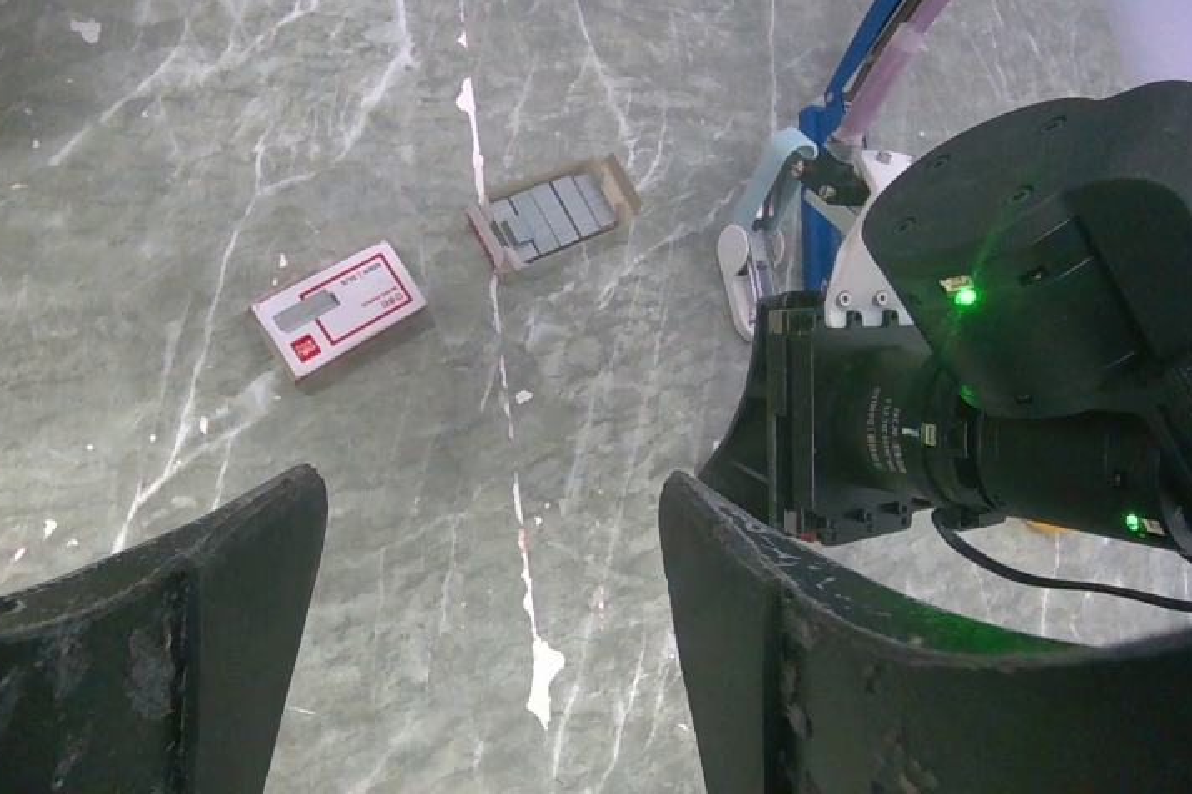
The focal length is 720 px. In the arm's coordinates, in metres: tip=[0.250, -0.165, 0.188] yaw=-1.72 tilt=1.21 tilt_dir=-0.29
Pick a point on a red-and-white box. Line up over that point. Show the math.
Red-and-white box: pixel (322, 315)
Where the gripper would land: (358, 549)
Error right in the picture ≈ -0.026 m
Error up in the picture ≈ 0.097 m
Picture right, in the arm's axes = (cos(yaw), sin(yaw)) = (cos(-1.72), sin(-1.72)) = (-0.149, -0.989)
Picture up, in the arm's axes = (-sin(yaw), cos(yaw)) = (0.989, -0.149)
Move = error right × picture right + error up × picture up = -0.026 × (-0.149, -0.989) + 0.097 × (0.989, -0.149) = (0.100, 0.011) m
New position = tip + move = (0.250, -0.165) + (0.100, 0.011) = (0.350, -0.154) m
Length of the move = √(0.100² + 0.011²) = 0.101 m
Lined up before moving (within 0.02 m)? 0.101 ≥ 0.02, so no
